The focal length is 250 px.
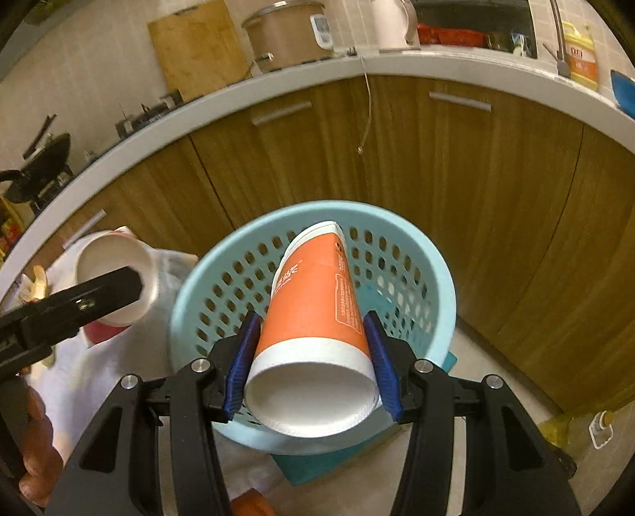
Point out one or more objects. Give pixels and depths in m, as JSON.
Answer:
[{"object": "basket", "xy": [441, 277], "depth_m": 0.192}, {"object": "orange cup", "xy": [315, 302], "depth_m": 0.104}]

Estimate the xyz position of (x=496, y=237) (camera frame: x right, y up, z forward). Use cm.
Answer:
(40.4, 4.6, 45.9)

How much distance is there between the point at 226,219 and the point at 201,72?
0.657 metres

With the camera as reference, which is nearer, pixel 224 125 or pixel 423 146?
pixel 224 125

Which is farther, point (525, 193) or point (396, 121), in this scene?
point (396, 121)

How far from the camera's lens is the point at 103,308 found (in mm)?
86

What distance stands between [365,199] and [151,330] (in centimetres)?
68.5

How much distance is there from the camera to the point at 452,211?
1.801 ft

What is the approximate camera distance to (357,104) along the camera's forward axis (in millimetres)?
546

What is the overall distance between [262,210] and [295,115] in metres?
0.238

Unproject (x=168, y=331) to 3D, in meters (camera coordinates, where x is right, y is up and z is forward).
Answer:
(-0.145, -0.072, 0.206)

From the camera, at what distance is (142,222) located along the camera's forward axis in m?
0.434

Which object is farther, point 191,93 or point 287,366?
point 191,93

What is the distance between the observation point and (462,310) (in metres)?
0.704

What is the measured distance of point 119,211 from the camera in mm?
390

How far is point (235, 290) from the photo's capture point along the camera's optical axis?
311 millimetres

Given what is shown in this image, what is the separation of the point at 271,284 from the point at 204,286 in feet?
0.343

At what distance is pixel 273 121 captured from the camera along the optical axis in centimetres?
47.8
